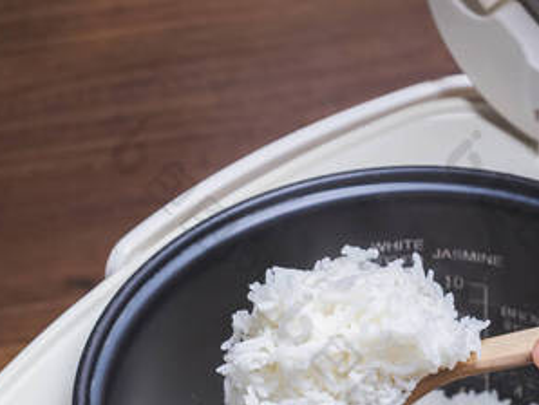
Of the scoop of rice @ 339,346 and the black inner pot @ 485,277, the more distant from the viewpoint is the black inner pot.
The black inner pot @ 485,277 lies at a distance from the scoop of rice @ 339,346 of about 5.0 in.
